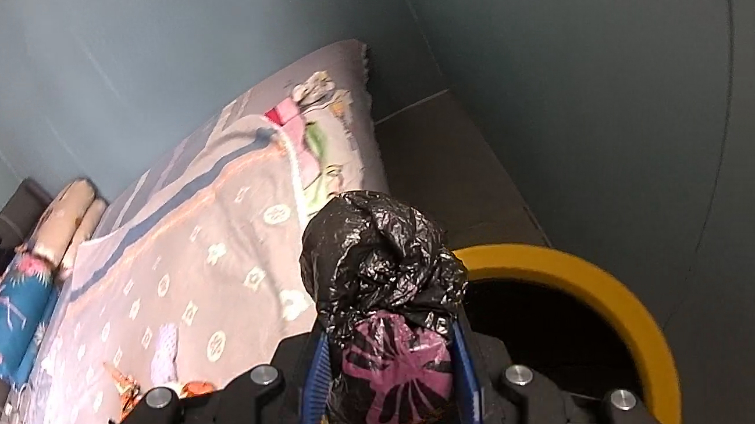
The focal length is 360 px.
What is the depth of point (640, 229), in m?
0.349
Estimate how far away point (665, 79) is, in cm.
19.9
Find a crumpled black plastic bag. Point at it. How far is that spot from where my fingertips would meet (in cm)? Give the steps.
Where the fingertips would meet: pixel (395, 315), depth ≈ 12.9 cm
Crumpled black plastic bag: pixel (383, 297), depth ≈ 10.6 cm
Forward = object depth − fingertip depth = 10.6 − 12.9 = -2.3 cm
Right of the fingertips ≈ -0.4 cm
Down from the fingertips ≈ -1.2 cm
Total distance = √(forward² + right² + down²) = √((-2.3)² + (-0.4)² + (-1.2)²) = 2.6 cm
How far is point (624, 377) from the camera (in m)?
0.199
